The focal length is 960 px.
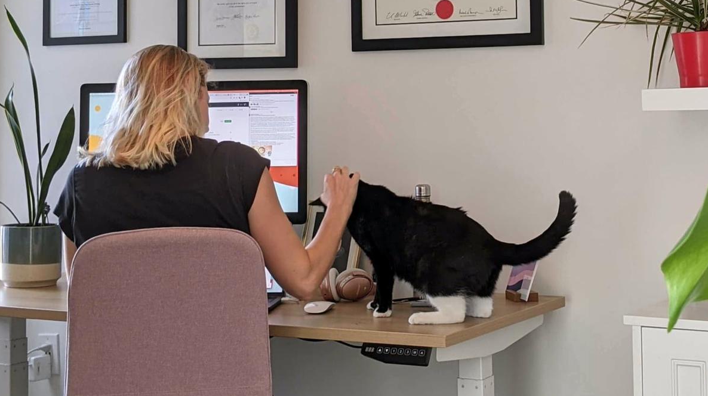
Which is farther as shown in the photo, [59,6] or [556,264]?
[59,6]

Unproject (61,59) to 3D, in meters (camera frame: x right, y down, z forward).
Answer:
(-0.95, -0.45, 3.20)

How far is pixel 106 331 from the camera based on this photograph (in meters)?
1.76

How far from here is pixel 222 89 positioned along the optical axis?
2.70 m

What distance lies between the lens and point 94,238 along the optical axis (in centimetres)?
174

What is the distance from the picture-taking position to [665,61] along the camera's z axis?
2.32m

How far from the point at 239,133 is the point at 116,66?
66 cm

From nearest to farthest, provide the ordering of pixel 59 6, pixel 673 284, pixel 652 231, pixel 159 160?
pixel 673 284, pixel 159 160, pixel 652 231, pixel 59 6

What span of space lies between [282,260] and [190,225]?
0.22 m

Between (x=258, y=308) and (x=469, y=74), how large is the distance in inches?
42.3

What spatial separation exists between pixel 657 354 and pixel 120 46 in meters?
1.95

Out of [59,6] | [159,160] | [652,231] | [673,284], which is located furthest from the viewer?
[59,6]

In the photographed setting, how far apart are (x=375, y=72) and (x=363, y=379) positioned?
2.89 ft

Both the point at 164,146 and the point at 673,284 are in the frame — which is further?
the point at 164,146

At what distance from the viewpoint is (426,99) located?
104 inches

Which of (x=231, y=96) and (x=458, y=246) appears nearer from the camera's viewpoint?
(x=458, y=246)

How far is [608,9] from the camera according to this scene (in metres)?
2.39

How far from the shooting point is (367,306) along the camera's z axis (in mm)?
2378

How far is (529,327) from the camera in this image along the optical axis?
234cm

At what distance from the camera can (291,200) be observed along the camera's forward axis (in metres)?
2.66

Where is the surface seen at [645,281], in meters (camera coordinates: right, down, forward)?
(0.73, 0.21, 2.36)

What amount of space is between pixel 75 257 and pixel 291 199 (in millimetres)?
971

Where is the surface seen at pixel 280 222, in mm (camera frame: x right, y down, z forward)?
(-154, 52, 2048)
